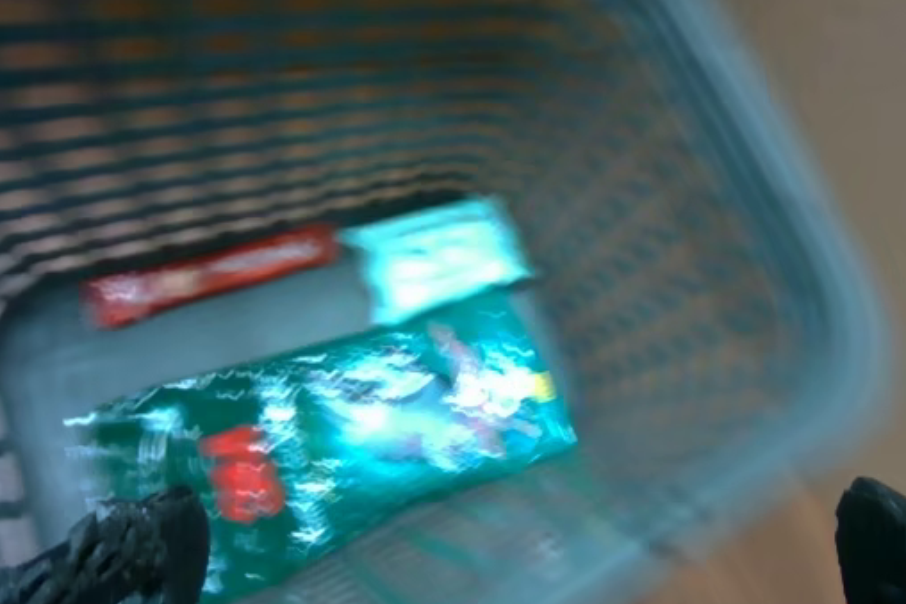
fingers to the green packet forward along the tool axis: 9.5 inches
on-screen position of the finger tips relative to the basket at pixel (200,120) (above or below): below
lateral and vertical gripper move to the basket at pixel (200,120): left: 6.9 inches / up: 1.2 inches
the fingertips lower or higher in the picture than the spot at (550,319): lower
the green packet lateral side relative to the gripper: left
